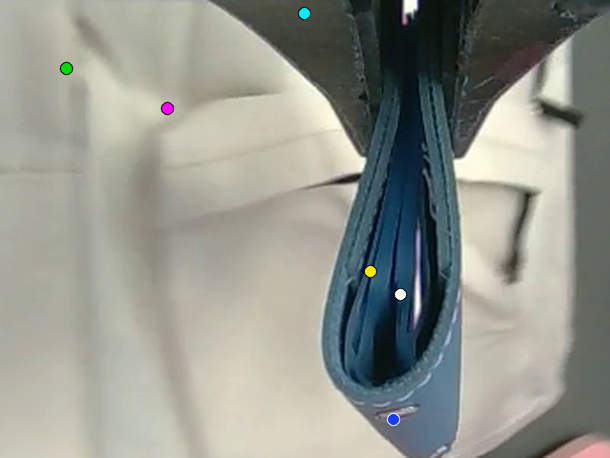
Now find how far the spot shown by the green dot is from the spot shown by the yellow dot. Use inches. 6.9 inches
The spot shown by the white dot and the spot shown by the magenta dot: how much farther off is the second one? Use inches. 5.8 inches
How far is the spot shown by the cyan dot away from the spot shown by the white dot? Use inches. 1.9 inches
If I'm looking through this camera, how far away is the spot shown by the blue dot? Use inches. 4.2 inches
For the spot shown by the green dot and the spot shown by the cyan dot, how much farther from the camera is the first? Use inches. 6.5 inches
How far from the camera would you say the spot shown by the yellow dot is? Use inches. 4.1 inches
